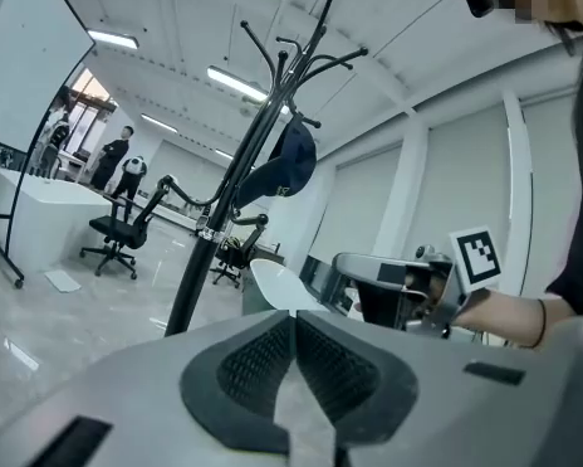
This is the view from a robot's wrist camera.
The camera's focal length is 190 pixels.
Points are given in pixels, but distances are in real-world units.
The distance of the spot at (377,264) from the spot at (157,306) is about 6.6 ft.
The z-distance from the camera to the spot at (420,168) is 4.9 ft.
Between the spot at (157,306) and the spot at (451,186), the one lying at greater depth is the spot at (157,306).
Measured from the camera, the spot at (209,188) is 14.4 ft away.
The camera's distance to the spot at (201,79) comes out to 8.1 ft.
Measured from the camera, the spot at (304,208) is 11.3 ft away.
From where the picture was taken, the spot at (377,264) is about 0.7 ft away.
The spot at (201,79) lies at a distance from the spot at (451,186) of about 12.5 ft.
